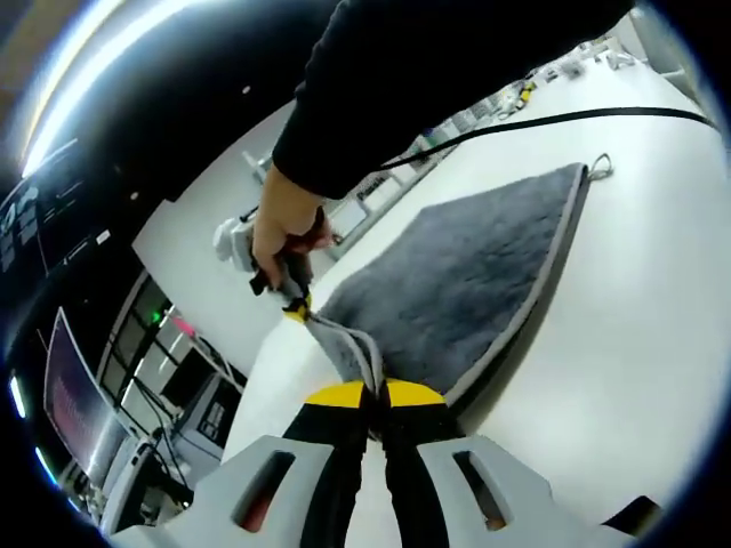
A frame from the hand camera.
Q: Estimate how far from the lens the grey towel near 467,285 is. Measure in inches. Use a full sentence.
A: The estimated depth of the grey towel near 467,285 from the camera is 7.8 in.
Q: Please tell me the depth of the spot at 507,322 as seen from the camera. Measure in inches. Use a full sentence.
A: The distance from the camera to the spot at 507,322 is 5.2 in.
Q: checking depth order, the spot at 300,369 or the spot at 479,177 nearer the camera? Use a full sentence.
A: Of the spot at 300,369 and the spot at 479,177, nearest the camera position is the spot at 300,369.
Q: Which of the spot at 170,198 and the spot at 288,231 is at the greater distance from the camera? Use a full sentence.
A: Comparing the spot at 170,198 with the spot at 288,231, the object at greater depth is the spot at 170,198.
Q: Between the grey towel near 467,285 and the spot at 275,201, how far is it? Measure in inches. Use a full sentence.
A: The distance separating the spot at 275,201 and the grey towel near 467,285 is roughly 7.8 in.
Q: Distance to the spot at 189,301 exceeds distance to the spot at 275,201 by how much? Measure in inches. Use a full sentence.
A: The difference in camera distance, the spot at 189,301 minus the spot at 275,201, is 73.6 in.
